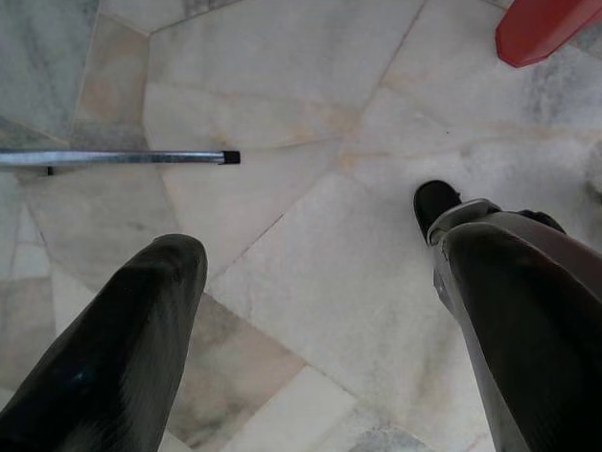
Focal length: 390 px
lens-to-point (383, 325) distance - 63.9 centimeters
measured distance point (489, 151) to point (490, 72) - 11.3 centimeters
distance camera to point (490, 72) - 56.4 centimeters
